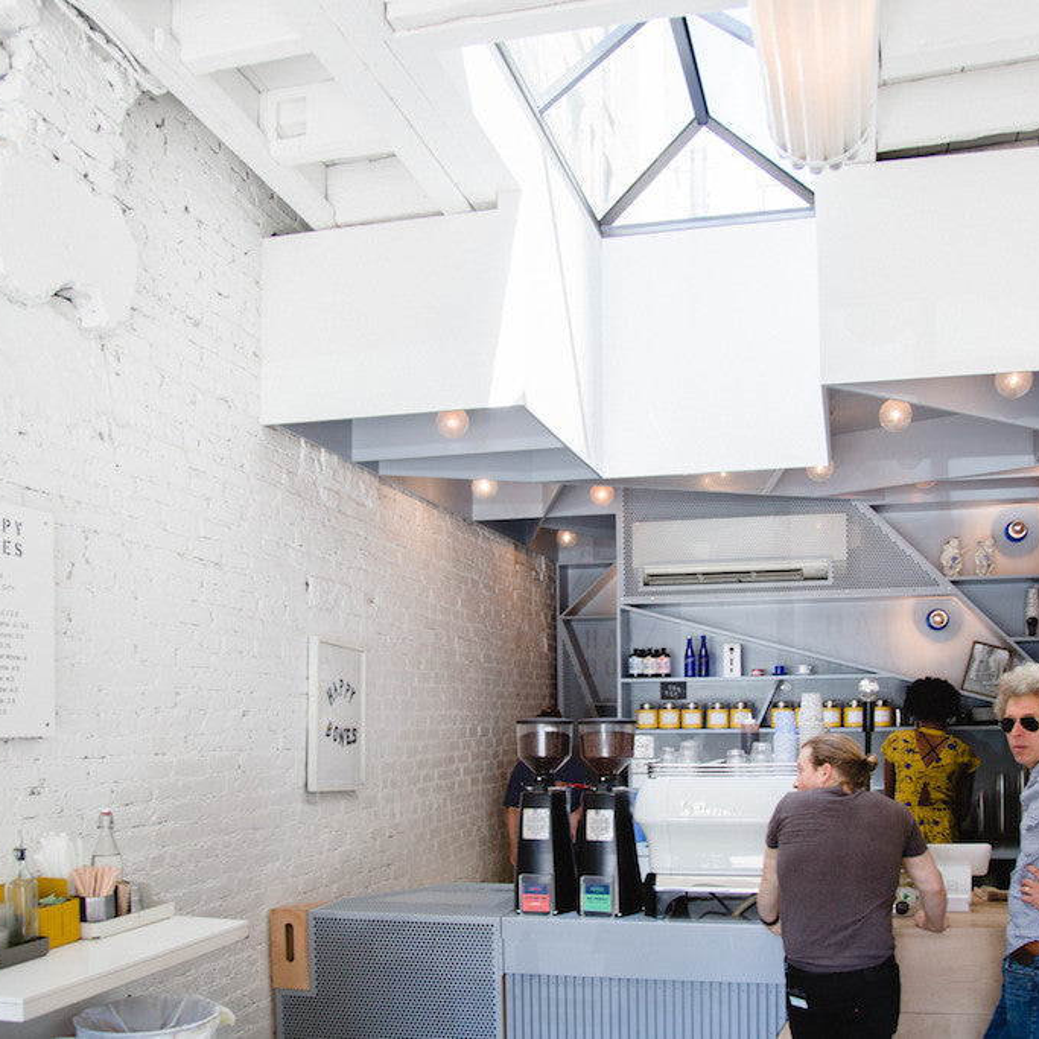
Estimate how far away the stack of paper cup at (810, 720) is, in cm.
665.6
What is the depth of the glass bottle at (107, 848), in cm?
356.4
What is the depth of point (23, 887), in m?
3.15
